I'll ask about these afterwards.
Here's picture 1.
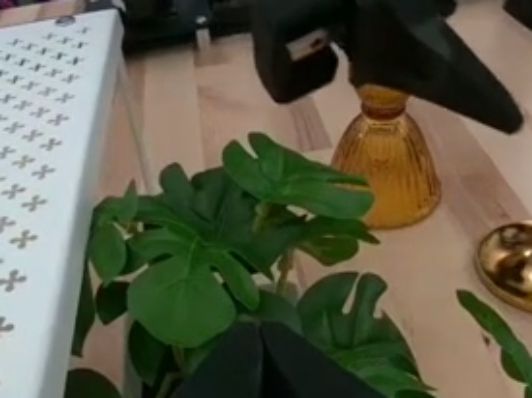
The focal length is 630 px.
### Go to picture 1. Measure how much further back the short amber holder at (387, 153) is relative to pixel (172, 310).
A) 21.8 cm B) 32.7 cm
A) 21.8 cm

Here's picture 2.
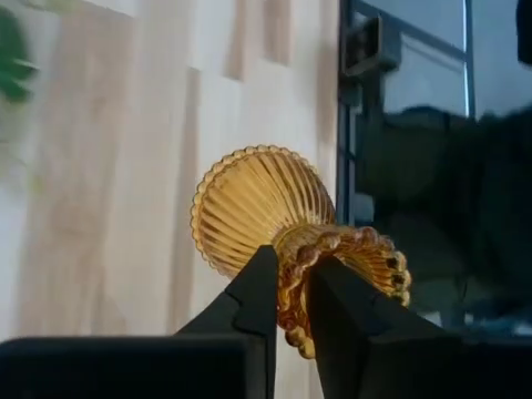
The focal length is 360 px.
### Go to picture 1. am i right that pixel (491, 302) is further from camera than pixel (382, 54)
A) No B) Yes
B) Yes

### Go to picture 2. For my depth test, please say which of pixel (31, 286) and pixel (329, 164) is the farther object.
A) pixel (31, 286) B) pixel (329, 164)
B) pixel (329, 164)

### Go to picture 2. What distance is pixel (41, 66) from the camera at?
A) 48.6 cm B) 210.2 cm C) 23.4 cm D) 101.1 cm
C) 23.4 cm

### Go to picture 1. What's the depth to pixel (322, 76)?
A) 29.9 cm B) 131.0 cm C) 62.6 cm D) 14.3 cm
A) 29.9 cm

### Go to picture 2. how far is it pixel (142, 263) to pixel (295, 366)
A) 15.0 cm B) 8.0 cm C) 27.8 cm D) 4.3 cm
A) 15.0 cm

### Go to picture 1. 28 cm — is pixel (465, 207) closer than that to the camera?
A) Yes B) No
B) No

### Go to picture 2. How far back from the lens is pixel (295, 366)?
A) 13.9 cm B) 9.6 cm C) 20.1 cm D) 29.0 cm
D) 29.0 cm

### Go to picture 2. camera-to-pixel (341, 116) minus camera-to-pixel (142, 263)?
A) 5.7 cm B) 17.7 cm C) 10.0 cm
C) 10.0 cm

